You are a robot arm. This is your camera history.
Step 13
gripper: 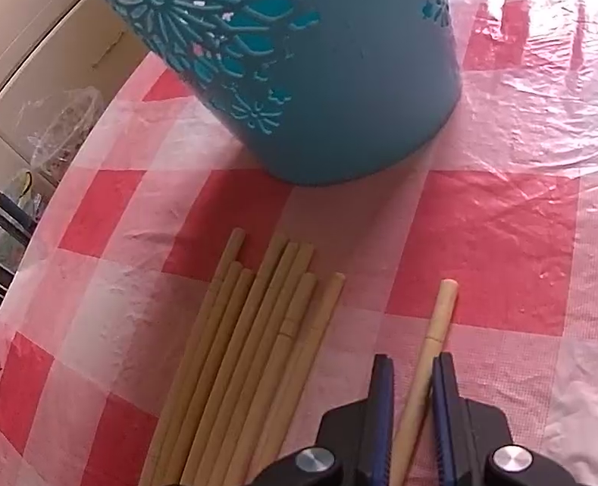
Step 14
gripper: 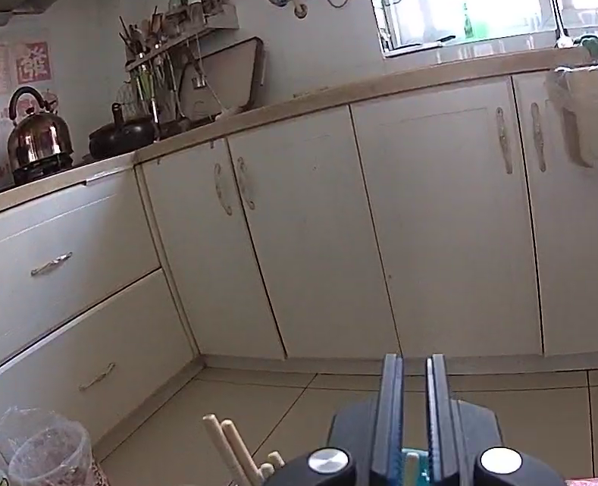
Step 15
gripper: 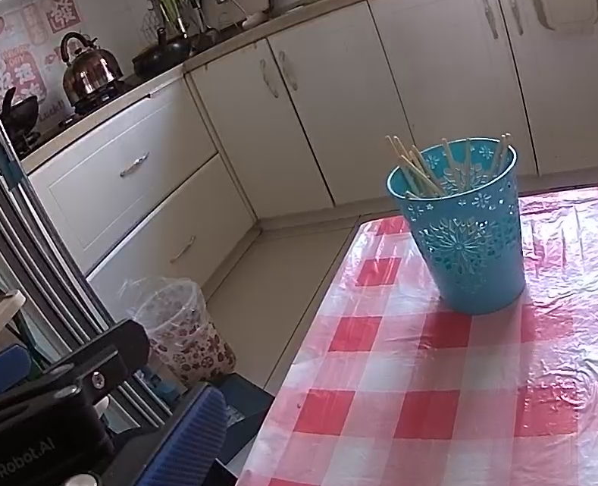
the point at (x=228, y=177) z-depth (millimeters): 1829
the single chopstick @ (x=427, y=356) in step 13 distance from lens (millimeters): 128
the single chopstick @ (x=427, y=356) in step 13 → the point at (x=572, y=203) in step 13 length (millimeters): 68
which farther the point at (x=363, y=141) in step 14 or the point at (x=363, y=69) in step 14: point at (x=363, y=69) in step 14
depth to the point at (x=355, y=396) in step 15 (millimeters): 459
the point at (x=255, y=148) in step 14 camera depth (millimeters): 1199
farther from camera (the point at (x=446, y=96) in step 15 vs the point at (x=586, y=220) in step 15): point at (x=446, y=96) in step 15
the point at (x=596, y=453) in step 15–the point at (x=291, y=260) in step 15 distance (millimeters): 1435
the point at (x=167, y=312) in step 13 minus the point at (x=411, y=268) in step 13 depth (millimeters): 43
